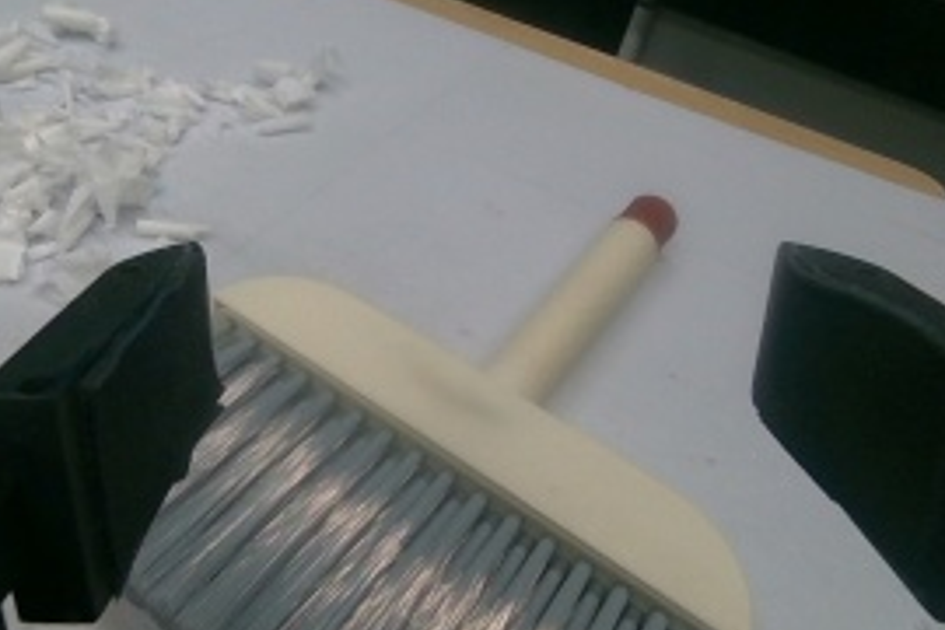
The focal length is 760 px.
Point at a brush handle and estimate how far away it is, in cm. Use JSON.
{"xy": [544, 348], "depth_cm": 25.3}
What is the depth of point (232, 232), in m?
0.278
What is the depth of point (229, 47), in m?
0.399
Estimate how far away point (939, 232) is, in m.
0.391
